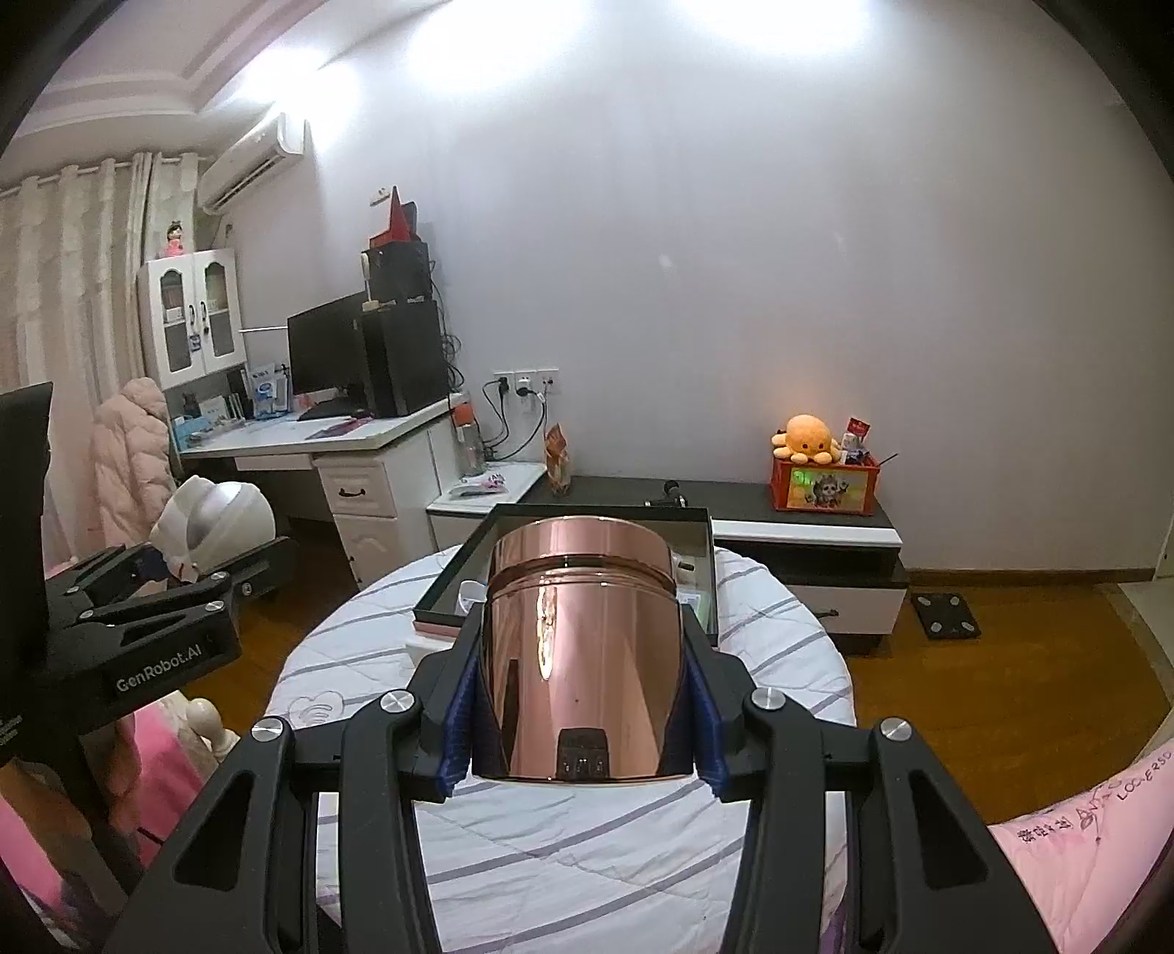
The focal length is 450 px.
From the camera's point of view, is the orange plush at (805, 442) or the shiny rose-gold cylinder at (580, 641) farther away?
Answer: As for the shiny rose-gold cylinder at (580, 641) and the orange plush at (805, 442), the farther away is the orange plush.
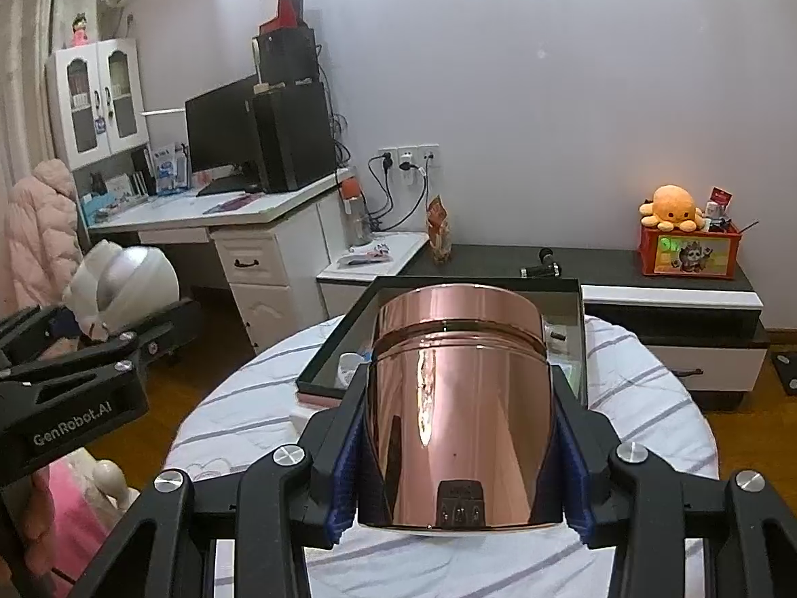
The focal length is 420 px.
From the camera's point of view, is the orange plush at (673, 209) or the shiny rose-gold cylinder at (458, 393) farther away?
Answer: As for the shiny rose-gold cylinder at (458, 393) and the orange plush at (673, 209), the farther away is the orange plush.
